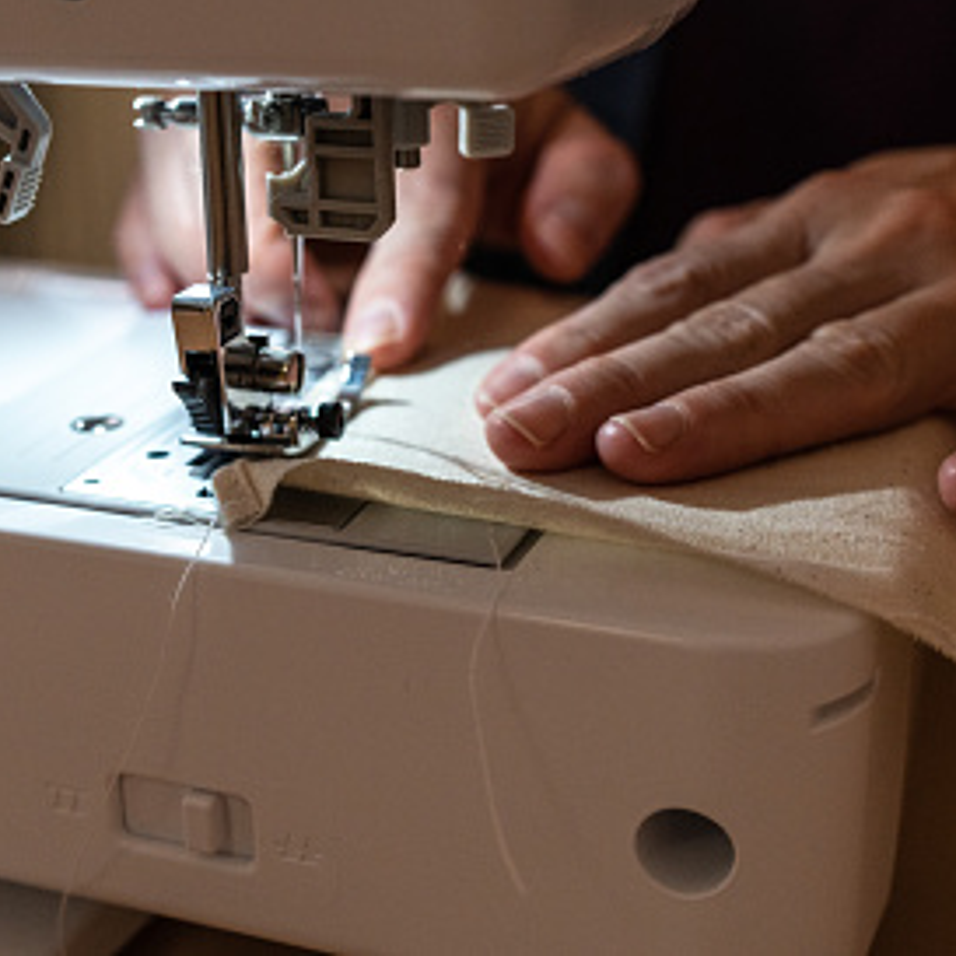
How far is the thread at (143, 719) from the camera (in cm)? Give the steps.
Edges: (204, 529), (130, 941)
Real span ≈ 5.9 cm
Span in the image = √((204 - 130)² + (941 - 529)²) = 419 px
Focal length ≈ 2140 px
Depth = focal length · real span / span in the image = 2140 · 5.9 / 419 = 30.1 cm
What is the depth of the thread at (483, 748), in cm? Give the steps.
Edges: (498, 584), (522, 894)
Real span ≈ 4.1 cm
Span in the image = √((522 - 498)² + (894 - 584)²) = 311 px
Depth = focal length · real span / span in the image = 2140 · 4.1 / 311 = 28.2 cm
